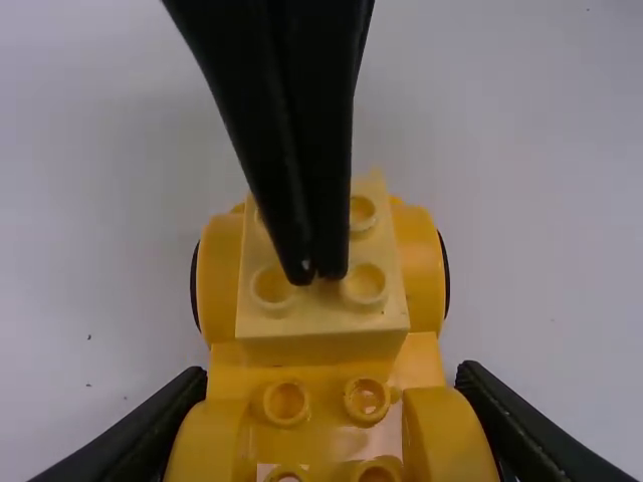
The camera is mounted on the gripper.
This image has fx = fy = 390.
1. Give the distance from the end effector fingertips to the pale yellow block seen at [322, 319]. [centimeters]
3.0
